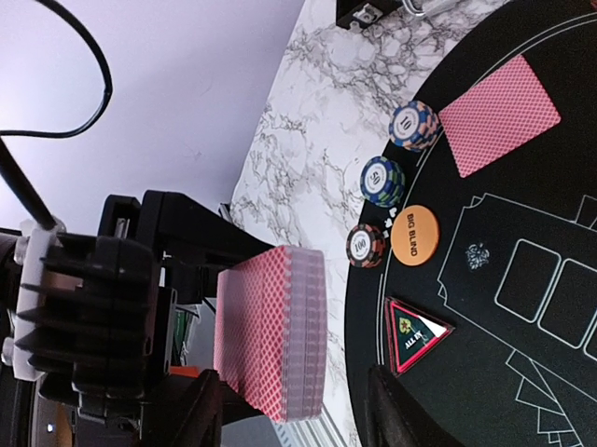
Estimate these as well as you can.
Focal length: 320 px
Report the depth value at the spot at pixel column 506, row 418.
0.150 metres
Camera-to-spot at pixel column 447, row 334 range?
0.206 metres
For this image, determine the depth of the spot at pixel column 145, row 51.
0.479 metres
How far is the spot at pixel column 532, row 125 from where the picture was taken?
0.167 metres
What is the distance between the spot at pixel column 185, row 57 and the spot at pixel column 532, row 125, measured point to point?
0.544 metres
Checking: how far is the spot at pixel column 31, row 163 from my camera right now?
0.517 metres
what is distance between the spot at pixel column 145, row 51 and the spot at pixel column 447, row 334
0.602 metres
Using depth, how far is the spot at pixel column 171, row 105 from the spot at pixel column 31, row 163?
0.334 metres
